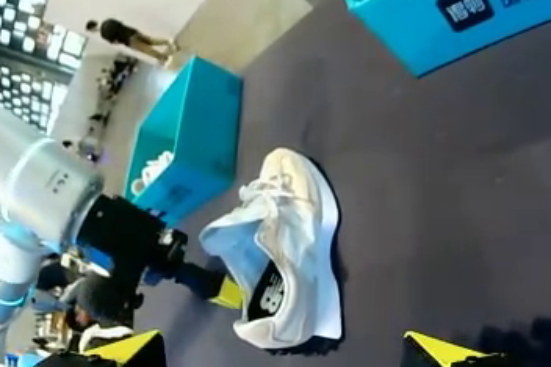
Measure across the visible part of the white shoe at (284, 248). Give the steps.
True size ≈ 15.4 cm
Opposite edges: (205, 250), (331, 248)
Apparent size = √((331 − 205)² + (250 − 248)²) = 126 px
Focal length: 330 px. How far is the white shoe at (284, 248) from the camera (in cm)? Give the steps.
Depth = focal length × true size ÷ apparent size = 330 × 15.4 ÷ 126 = 40.3 cm
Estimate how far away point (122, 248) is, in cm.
28.9
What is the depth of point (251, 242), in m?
0.395
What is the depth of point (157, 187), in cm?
66.3
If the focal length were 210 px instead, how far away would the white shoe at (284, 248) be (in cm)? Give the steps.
Depth = focal length × true size ÷ apparent size = 210 × 15.4 ÷ 126 = 25.7 cm
